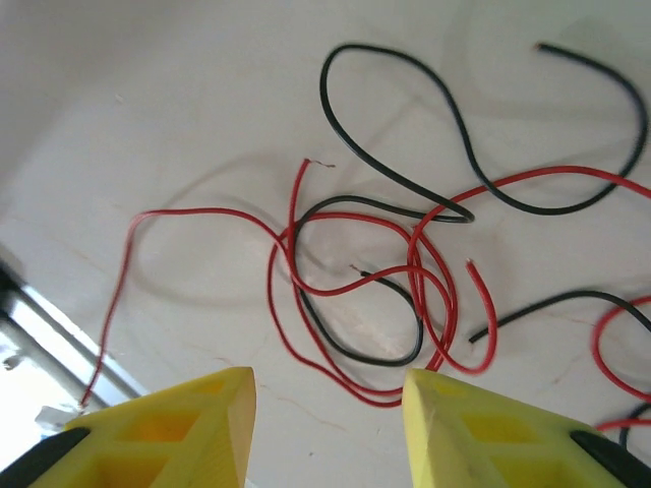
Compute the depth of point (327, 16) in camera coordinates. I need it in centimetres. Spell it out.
Twenty centimetres

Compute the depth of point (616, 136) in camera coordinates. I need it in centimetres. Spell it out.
Eighteen centimetres

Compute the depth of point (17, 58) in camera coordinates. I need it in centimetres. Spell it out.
Twenty-six centimetres

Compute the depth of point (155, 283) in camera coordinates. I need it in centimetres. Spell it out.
Twenty-seven centimetres

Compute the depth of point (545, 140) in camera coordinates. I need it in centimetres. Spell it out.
Nineteen centimetres

